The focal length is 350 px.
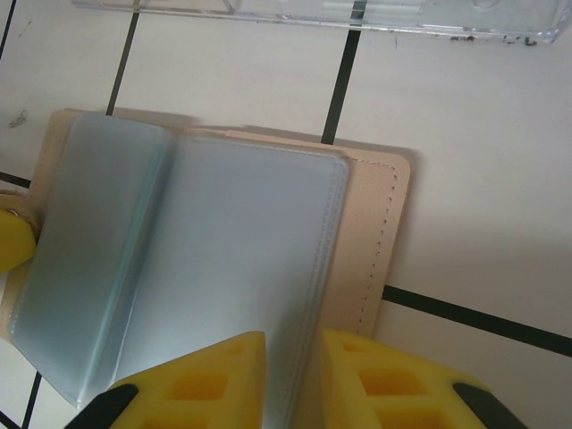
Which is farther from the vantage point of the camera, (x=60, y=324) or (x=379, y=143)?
(x=60, y=324)

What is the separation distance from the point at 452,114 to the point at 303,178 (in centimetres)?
4.3

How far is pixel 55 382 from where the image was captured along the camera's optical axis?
0.124m

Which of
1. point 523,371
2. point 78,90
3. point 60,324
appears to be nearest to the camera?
point 523,371

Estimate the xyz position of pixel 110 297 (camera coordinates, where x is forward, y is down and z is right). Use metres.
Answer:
(0.118, 0.026, -0.059)

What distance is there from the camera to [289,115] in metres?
0.113

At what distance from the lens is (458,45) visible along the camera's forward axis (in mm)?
94

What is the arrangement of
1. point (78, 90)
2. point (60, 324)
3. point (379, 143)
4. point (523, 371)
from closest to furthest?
point (523, 371) < point (379, 143) < point (60, 324) < point (78, 90)

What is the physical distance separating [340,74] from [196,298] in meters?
0.082

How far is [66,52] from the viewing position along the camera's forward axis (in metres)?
0.167

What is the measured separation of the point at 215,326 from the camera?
10.6 cm

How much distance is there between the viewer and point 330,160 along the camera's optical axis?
0.333 ft

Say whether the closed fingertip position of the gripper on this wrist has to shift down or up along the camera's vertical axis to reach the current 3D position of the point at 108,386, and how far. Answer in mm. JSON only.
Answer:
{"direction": "down", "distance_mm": 23}

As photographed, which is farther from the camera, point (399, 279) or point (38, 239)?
point (38, 239)

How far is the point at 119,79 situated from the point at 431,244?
5.49 inches

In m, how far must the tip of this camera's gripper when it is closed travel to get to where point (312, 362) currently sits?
0.008

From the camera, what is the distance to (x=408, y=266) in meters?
0.093

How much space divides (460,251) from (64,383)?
0.134 meters

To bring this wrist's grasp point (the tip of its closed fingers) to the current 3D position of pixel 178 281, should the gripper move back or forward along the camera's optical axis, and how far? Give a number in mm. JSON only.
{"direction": "forward", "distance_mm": 19}

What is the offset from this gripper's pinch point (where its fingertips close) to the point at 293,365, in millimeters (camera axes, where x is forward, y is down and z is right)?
(4, 6, 0)

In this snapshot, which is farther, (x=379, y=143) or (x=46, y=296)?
(x=46, y=296)

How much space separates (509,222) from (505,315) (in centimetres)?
2.2

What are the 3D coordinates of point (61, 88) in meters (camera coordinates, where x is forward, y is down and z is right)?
(0.165, -0.061, -0.106)

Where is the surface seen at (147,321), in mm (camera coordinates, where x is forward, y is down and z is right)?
(115, 34, -46)

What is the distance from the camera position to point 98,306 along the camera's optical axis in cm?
11.9

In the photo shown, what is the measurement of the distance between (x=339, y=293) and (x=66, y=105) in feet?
0.497

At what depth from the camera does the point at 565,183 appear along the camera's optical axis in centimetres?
8.1
